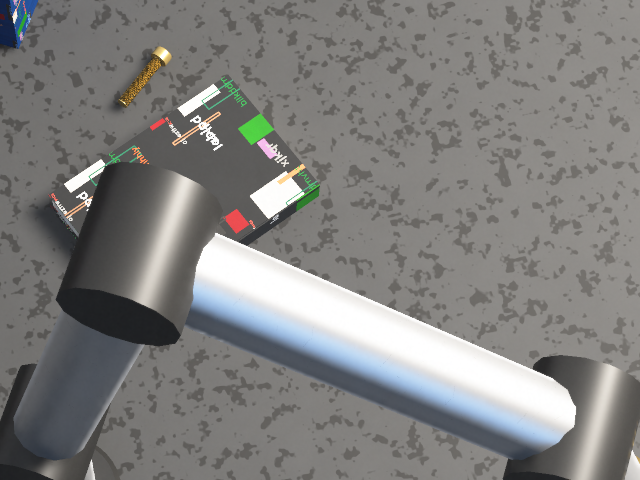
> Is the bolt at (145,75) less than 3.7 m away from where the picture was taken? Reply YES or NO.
YES
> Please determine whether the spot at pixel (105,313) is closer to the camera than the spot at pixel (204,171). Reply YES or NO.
YES
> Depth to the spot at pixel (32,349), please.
1.8 m
